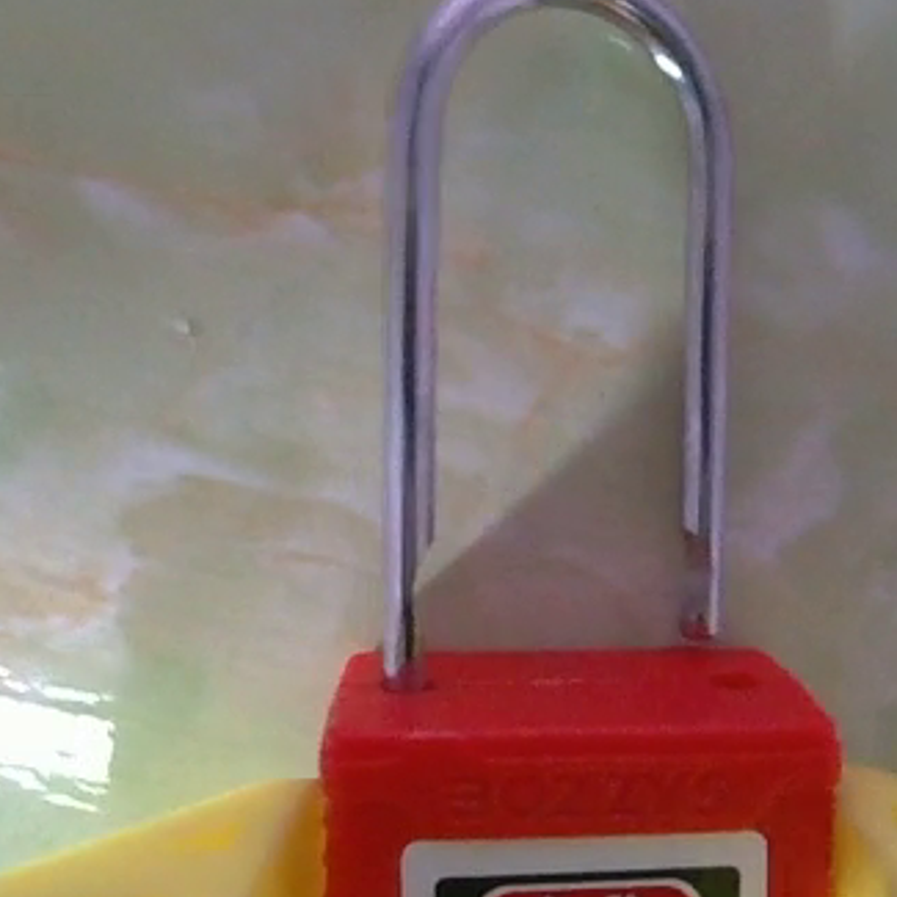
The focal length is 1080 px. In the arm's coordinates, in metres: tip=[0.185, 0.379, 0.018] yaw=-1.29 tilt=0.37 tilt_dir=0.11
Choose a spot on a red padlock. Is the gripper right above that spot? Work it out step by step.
Red padlock: at (580, 845)
Going straight down, the gripper lands at: (566, 826)
Error right in the picture ≈ 0.000 m
Error up in the picture ≈ 0.006 m
Picture right, in the arm's axes = (cos(yaw), sin(yaw)) = (cos(-1.29), sin(-1.29)) = (0.277, -0.961)
Picture up, in the arm's axes = (-sin(yaw), cos(yaw)) = (0.961, 0.277)
Move = error right * picture right + error up * picture up = 0.000 * (0.277, -0.961) + 0.006 * (0.961, 0.277) = (0.006, 0.002) m
Goal = tip + move = (0.185, 0.379) + (0.006, 0.002) = (0.191, 0.381) m
Length of the move = sqrt(0.006^2 + 0.002^2) = 0.006 m
Lined up (within 0.02 m)? 0.006 < 0.02, so yes
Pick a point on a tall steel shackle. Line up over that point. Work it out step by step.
Tall steel shackle: at (553, 293)
Going straight down, the gripper lands at: (566, 826)
Error right in the picture ≈ 0.000 m
Error up in the picture ≈ 0.047 m
Picture right, in the arm's axes = (cos(yaw), sin(yaw)) = (cos(-1.29), sin(-1.29)) = (0.277, -0.961)
Picture up, in the arm's axes = (-sin(yaw), cos(yaw)) = (0.961, 0.277)
Move = error right * picture right + error up * picture up = 0.000 * (0.277, -0.961) + 0.047 * (0.961, 0.277) = (0.045, 0.013) m
Goal = tip + move = (0.185, 0.379) + (0.045, 0.013) = (0.230, 0.392) m
Length of the move = sqrt(0.045^2 + 0.013^2) = 0.047 m
Lined up before the move (within 0.02 m)? 0.047 >= 0.02, so no
